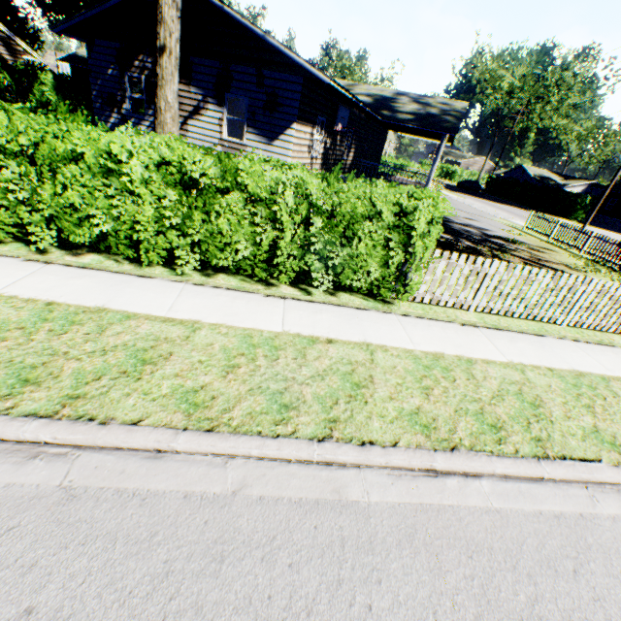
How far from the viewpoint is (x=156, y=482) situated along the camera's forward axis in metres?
2.69

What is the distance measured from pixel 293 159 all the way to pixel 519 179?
210 ft

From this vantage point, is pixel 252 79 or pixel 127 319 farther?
pixel 252 79

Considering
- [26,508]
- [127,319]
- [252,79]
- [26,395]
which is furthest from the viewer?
[252,79]

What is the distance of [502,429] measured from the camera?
394cm

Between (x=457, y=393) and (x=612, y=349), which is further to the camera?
(x=612, y=349)

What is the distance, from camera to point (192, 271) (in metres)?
6.27

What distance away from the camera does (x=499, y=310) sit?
7.77 m

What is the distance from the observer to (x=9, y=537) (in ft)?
7.16

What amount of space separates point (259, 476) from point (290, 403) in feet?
2.92

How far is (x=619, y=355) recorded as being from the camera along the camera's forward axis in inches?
260

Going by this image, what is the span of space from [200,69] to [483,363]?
14.2m

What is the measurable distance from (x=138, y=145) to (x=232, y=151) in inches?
345

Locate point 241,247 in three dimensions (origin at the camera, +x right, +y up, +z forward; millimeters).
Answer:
(-1282, 1157, 5738)

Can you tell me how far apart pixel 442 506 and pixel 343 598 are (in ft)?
4.27

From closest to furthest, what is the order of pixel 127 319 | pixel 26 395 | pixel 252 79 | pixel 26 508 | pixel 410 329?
pixel 26 508 → pixel 26 395 → pixel 127 319 → pixel 410 329 → pixel 252 79

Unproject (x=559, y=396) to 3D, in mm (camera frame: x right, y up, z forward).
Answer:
(3870, -1335, 4828)

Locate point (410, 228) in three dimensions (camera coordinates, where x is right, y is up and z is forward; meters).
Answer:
(2.25, 1.84, 6.95)

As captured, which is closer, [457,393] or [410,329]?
[457,393]

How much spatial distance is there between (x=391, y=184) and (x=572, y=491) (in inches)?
225

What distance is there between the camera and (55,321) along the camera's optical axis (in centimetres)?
402

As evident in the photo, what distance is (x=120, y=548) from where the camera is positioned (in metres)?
2.25

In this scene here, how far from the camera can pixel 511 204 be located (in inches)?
1666
